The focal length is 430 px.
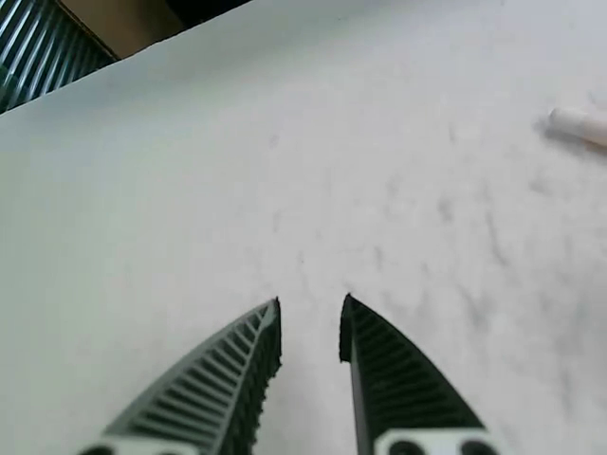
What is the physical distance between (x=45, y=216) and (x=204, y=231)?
15.7 centimetres

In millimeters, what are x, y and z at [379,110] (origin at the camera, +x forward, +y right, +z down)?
(249, 44, -69)

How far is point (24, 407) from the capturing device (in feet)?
0.81

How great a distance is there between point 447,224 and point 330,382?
89 millimetres

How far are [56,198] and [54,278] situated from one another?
7.6cm

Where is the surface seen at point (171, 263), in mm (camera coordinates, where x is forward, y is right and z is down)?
(254, -78, 20)

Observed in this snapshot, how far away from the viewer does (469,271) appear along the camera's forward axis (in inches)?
7.27

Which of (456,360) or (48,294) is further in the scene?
(48,294)

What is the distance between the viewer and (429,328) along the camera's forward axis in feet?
0.59

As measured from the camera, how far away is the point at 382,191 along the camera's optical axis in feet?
0.73

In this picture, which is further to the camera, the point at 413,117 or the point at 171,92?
the point at 171,92

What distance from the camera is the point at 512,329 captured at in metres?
0.17

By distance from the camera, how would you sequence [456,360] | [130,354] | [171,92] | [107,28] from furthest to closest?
[107,28], [171,92], [130,354], [456,360]

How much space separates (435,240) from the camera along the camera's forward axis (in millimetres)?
198

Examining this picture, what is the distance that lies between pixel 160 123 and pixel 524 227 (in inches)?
10.20

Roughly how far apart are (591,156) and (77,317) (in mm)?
288

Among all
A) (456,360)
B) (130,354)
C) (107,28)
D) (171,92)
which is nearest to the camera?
(456,360)

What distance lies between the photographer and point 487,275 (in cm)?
18.1

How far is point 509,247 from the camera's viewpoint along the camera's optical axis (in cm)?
18.3

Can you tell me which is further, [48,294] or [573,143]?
[48,294]

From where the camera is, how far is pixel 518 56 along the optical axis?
0.23 m

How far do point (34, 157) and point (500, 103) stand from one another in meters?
0.37

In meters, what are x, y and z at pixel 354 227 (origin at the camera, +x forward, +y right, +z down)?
(0.218, 0.026, -0.001)
